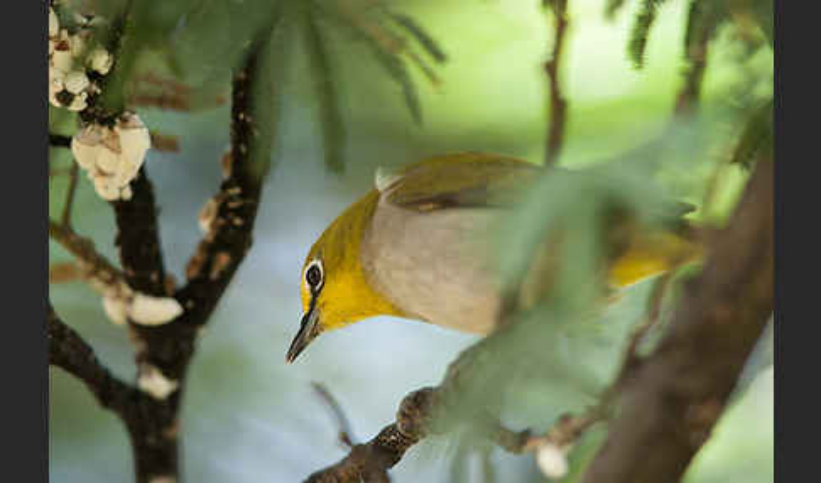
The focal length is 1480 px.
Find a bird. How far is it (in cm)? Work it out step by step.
Position in the image: (445, 250)
Opposite edges: (303, 267), (685, 210)
Apparent size = √((685 − 303)² + (267 − 210)²) = 386 px
Real size ≈ 8.6 cm
Depth = focal length × real size ÷ apparent size = 1480 × 8.6 ÷ 386 = 33.0 cm
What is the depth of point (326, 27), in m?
0.33
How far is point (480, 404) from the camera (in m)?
0.26
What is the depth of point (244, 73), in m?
0.33
